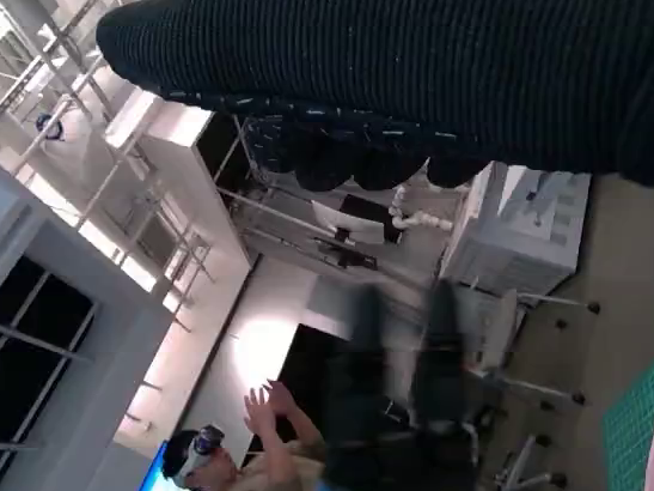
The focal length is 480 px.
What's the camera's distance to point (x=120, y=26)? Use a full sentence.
The camera is separated from point (x=120, y=26) by 3.8 inches.

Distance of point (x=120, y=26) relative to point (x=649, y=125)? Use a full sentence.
The estimated distance from point (x=120, y=26) to point (x=649, y=125) is 3.8 inches.

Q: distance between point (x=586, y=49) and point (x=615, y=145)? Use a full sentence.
The direct distance between point (x=586, y=49) and point (x=615, y=145) works out to 0.6 inches.

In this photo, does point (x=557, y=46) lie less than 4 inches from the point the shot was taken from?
yep

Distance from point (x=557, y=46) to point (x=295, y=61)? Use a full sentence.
The actual distance between point (x=295, y=61) and point (x=557, y=46) is close to 1.7 inches.

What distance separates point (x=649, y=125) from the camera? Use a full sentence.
The range from the camera to point (x=649, y=125) is 2.7 inches.

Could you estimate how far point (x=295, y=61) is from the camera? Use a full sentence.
In this image, the depth of point (x=295, y=61) is roughly 3.5 inches.

